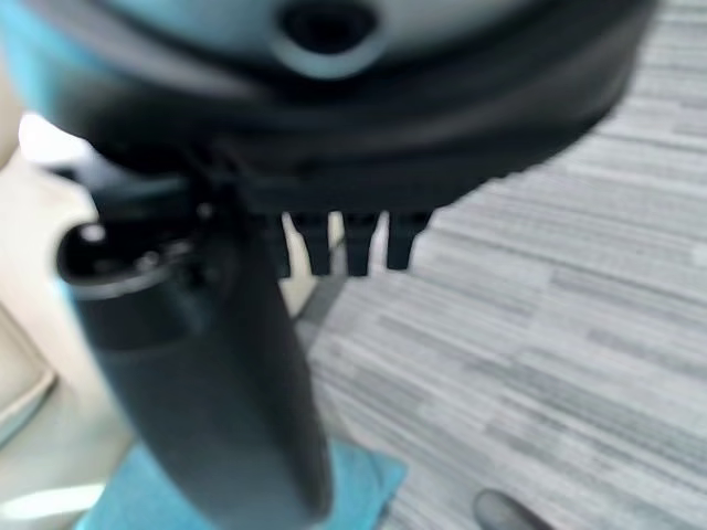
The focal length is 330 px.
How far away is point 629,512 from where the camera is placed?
450mm

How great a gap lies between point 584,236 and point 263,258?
67.8 cm

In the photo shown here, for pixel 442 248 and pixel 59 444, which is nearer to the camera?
pixel 59 444

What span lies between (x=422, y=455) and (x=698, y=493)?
14.46 inches

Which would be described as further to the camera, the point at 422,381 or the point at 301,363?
the point at 422,381

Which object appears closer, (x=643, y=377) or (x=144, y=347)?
(x=144, y=347)

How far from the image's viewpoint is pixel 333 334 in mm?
710

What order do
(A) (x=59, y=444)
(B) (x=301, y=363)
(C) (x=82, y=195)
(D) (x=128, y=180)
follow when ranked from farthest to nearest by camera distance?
(C) (x=82, y=195), (A) (x=59, y=444), (B) (x=301, y=363), (D) (x=128, y=180)

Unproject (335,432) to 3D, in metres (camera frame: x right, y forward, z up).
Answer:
(-0.032, 0.633, -0.294)

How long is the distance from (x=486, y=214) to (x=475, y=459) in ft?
1.468

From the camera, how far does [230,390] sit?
0.072m

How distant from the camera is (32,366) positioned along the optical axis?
1.220 feet

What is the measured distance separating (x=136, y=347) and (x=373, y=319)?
0.636 m

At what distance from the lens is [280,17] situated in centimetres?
4.2

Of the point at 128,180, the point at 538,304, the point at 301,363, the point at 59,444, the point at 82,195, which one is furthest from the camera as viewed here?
the point at 538,304

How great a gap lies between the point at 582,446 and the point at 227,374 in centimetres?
60.5

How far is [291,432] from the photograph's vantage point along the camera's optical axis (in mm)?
90

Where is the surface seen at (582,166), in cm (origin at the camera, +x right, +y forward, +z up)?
(43.8, 63.6, 21.1)

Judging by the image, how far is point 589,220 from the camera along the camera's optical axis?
601 millimetres

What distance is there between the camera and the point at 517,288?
60.5 centimetres

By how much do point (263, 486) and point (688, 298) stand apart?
0.681 metres

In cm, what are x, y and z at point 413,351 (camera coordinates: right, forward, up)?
(11.6, 63.3, -14.2)

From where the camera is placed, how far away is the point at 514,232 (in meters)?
0.642
